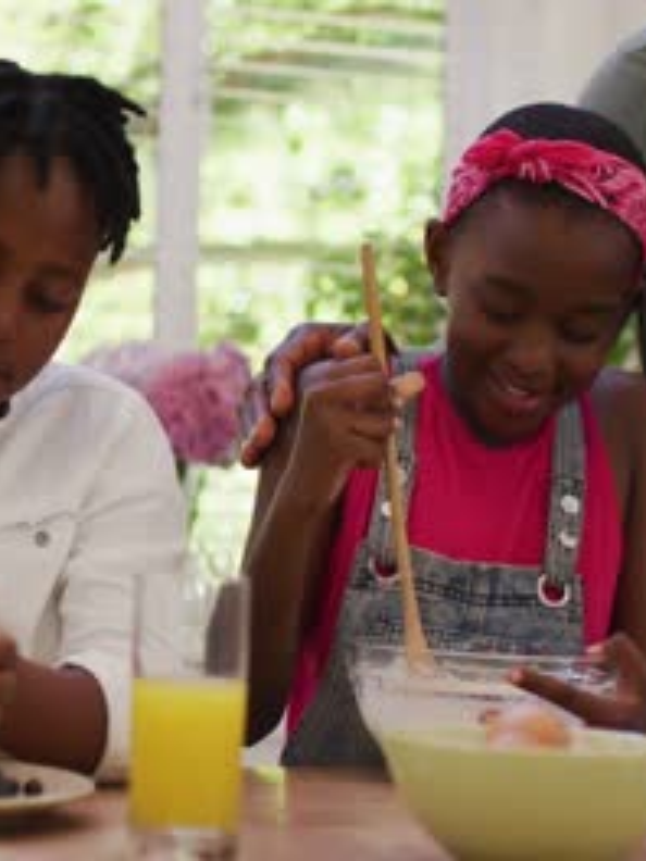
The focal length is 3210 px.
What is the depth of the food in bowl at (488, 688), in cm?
192.1
